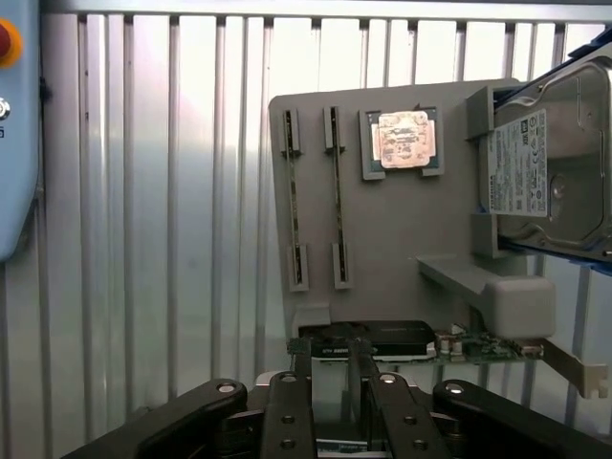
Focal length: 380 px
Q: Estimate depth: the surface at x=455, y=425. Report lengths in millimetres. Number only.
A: 94
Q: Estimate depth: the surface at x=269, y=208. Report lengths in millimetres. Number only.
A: 324
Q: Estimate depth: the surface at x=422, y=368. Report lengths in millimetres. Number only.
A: 331
